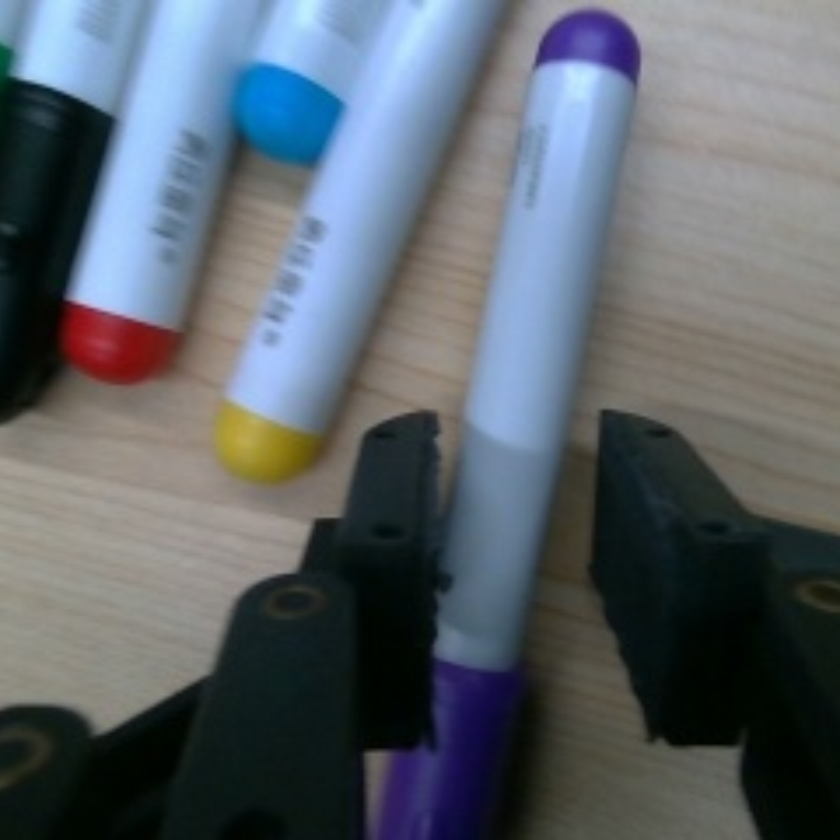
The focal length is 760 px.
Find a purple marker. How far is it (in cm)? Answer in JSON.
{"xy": [582, 85], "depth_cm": 10.1}
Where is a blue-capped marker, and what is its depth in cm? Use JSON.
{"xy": [313, 40], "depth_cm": 10.4}
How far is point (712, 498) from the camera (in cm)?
7.3
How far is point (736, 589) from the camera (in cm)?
6.8
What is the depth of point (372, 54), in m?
0.104
